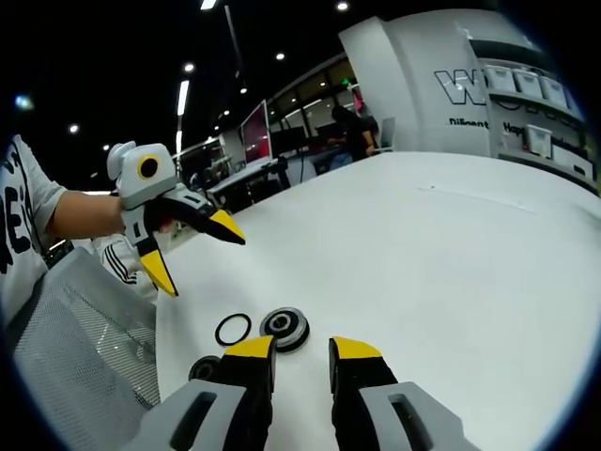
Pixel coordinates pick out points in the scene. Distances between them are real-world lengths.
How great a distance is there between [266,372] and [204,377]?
3.85 inches

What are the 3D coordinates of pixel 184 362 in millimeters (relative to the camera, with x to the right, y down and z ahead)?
(-127, 134, 155)

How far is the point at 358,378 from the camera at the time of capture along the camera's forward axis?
0.06 meters

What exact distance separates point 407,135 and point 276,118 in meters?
2.97

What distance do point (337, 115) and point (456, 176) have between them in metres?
1.97

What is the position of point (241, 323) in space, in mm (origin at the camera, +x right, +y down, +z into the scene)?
(-67, 93, 196)

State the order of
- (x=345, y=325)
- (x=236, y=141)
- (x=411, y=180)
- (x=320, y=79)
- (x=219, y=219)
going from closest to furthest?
(x=345, y=325) → (x=219, y=219) → (x=411, y=180) → (x=320, y=79) → (x=236, y=141)

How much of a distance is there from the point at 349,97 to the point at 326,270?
347.9cm

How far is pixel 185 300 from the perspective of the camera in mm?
259

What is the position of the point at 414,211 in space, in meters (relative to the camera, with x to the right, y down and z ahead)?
(0.197, -0.046, 0.310)

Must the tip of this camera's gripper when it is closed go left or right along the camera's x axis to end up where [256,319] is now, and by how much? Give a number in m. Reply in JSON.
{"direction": "left", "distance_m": 0.053}

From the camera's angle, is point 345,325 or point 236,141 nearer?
point 345,325

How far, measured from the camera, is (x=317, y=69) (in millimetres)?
2590

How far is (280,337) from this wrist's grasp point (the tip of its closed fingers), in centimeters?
3.8

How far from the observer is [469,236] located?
206mm

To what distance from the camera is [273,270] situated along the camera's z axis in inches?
10.78

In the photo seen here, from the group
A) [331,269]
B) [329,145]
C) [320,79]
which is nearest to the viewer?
[331,269]

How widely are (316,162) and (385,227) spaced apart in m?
1.84

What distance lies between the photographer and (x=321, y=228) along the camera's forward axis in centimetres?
35.0

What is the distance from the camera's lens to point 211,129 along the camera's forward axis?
155.14 inches

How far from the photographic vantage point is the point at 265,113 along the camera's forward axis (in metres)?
0.60

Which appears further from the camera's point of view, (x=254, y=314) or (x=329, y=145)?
(x=329, y=145)

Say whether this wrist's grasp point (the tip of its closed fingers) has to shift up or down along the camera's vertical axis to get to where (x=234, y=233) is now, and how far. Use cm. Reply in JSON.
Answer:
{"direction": "up", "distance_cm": 6.7}

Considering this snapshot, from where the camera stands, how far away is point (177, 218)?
21.2cm

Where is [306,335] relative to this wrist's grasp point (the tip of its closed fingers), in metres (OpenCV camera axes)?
(-0.001, 0.021, 0.028)

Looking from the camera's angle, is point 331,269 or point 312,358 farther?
point 331,269

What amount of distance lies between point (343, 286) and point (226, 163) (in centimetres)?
414.7
